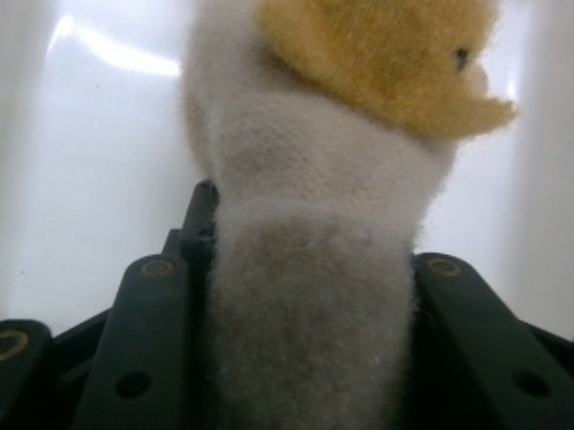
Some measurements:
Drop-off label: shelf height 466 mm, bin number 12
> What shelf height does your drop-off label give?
466 mm
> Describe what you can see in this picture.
A fuzzy beige and golden-yellow soft toy lies between the black jaws of my gripper, over a shiny white surface.
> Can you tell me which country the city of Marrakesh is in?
Morocco
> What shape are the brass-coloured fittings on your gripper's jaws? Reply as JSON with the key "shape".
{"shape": "round"}
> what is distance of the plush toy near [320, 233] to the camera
Close to 6.7 centimeters.
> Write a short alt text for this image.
Fuzzy soft toy between black gripper jaws above a glossy white surface.
